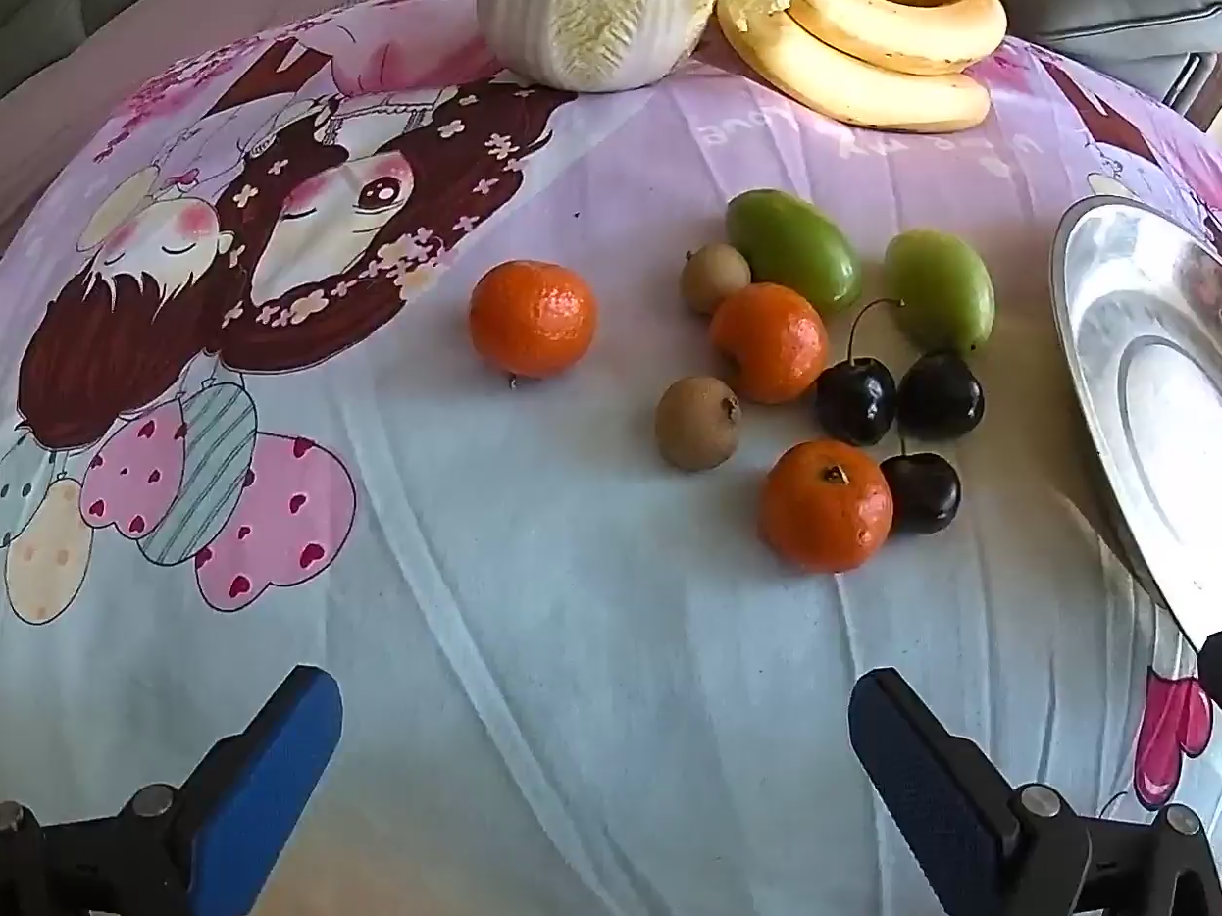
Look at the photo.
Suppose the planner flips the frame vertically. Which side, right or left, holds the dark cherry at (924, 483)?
right
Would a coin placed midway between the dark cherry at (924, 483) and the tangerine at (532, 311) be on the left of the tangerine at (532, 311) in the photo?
no
